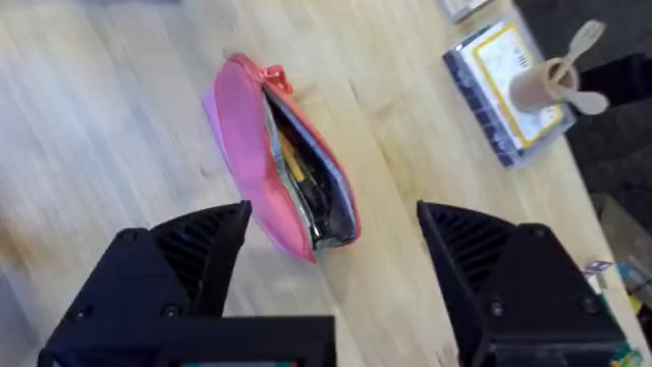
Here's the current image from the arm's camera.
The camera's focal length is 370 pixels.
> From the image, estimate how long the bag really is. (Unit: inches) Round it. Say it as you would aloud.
nine inches
